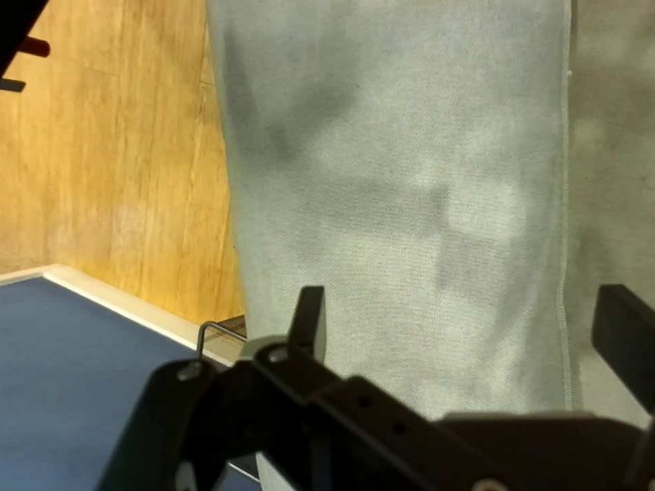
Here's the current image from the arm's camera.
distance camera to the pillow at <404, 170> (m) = 0.34
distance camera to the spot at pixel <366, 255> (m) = 0.36
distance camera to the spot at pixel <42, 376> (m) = 1.13
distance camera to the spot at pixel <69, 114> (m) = 1.51
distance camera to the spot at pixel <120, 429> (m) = 1.00
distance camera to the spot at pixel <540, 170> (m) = 0.34
